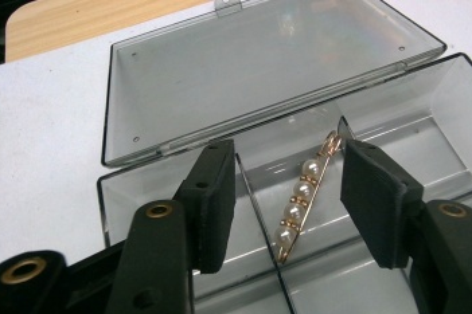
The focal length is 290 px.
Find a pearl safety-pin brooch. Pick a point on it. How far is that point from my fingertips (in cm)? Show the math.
Where the fingertips would meet: pixel (296, 166), depth ≈ 11.2 cm
Pearl safety-pin brooch: pixel (296, 211), depth ≈ 15.5 cm
Ahead = object depth − fingertip depth = 15.5 − 11.2 = 4.3 cm
Right of the fingertips ≈ 0.4 cm
Down from the fingertips ≈ 2.5 cm
Distance = √(ahead² + right² + down²) = √(4.3² + 0.4² + 2.5²) = 5.0 cm
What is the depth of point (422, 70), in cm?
14.4
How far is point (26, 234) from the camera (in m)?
0.166
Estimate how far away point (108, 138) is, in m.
0.149
